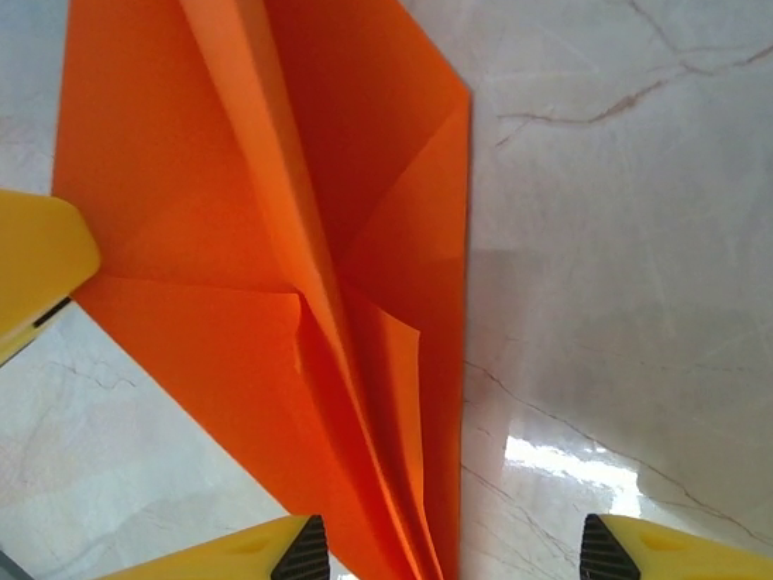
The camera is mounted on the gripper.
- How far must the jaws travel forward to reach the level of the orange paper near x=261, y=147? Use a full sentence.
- Measured along the approach axis, the fingertips are short of the orange paper near x=261, y=147 by 5.1 cm.
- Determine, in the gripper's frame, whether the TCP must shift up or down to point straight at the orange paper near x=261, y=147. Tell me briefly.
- The gripper should go up.
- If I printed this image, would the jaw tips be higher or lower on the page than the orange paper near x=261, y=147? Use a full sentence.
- The jaw tips are lower in the image.
